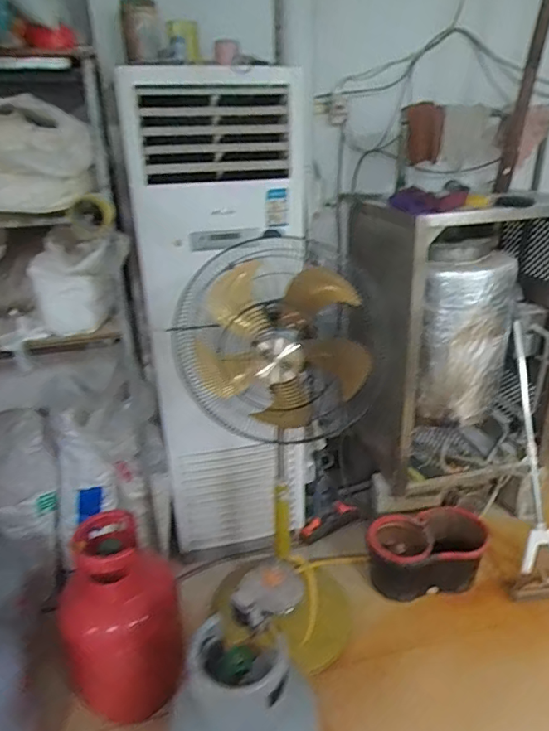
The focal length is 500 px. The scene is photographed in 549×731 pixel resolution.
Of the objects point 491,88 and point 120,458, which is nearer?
point 120,458

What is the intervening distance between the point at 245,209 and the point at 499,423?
1380 mm

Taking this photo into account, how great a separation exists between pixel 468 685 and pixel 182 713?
0.98m

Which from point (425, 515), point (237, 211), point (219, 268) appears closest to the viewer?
point (219, 268)

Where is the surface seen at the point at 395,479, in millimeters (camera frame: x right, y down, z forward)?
(489, 459, 1994)

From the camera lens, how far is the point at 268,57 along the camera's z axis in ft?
5.31

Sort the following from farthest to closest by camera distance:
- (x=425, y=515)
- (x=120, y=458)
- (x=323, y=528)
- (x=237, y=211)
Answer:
(x=323, y=528) → (x=425, y=515) → (x=120, y=458) → (x=237, y=211)

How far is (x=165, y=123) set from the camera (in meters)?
1.45

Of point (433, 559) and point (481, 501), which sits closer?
point (433, 559)

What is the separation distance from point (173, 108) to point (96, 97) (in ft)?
0.88

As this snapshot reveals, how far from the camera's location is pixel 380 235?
5.946 ft

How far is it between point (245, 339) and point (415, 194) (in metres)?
0.81

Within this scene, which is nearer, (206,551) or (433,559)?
(433,559)

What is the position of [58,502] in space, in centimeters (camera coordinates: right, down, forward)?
(-78.3, 49.8, 179.6)

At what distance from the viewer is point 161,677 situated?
149.5 cm

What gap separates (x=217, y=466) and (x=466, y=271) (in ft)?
3.66

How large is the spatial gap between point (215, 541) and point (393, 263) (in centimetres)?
127.3

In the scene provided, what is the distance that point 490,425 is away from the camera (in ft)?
6.74

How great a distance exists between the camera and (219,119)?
55.43 inches

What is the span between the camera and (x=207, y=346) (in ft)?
3.96

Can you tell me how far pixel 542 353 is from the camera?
1894mm

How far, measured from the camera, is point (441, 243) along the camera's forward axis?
168.0 centimetres

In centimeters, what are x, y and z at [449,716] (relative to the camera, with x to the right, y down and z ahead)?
(51.1, 102.9, 145.1)
